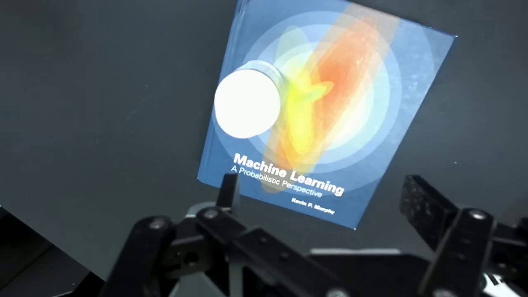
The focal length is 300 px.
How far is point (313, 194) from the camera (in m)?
0.376
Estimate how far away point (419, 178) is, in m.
0.147
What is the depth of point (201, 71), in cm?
36.7
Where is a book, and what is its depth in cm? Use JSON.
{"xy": [331, 66], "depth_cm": 31.2}
